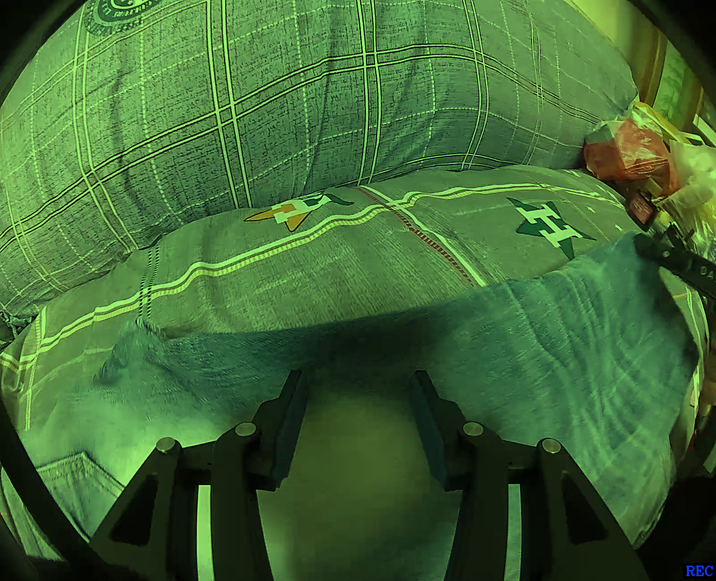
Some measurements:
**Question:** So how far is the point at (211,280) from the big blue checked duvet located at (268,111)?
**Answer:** approx. 0.163 m

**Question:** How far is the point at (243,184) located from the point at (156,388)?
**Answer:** approx. 0.214 m

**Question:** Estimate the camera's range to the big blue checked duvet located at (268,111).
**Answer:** approx. 0.196 m

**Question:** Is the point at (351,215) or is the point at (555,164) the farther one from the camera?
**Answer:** the point at (555,164)

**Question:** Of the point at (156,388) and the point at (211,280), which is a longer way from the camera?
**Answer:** the point at (211,280)

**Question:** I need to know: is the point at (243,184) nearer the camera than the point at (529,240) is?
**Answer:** no

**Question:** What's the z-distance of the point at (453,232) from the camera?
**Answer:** approx. 0.207 m

